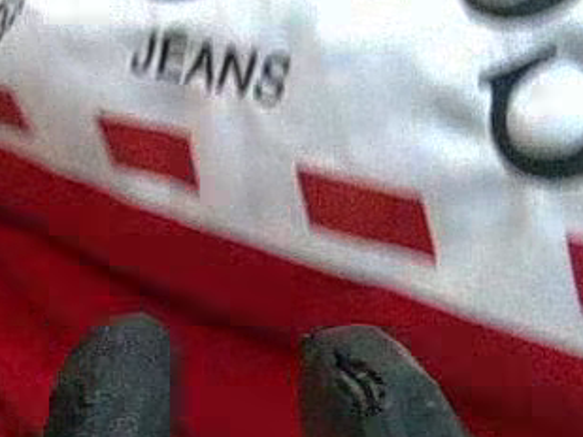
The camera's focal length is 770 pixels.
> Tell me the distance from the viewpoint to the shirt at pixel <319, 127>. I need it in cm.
Roughly 15.1 cm.
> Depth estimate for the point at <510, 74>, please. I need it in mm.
I'd estimate 138 mm.
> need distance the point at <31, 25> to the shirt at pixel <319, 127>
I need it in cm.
It comes to 7.5 cm.
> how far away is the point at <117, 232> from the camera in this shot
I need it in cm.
It's about 18.1 cm away.
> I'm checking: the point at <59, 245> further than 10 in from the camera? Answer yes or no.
No
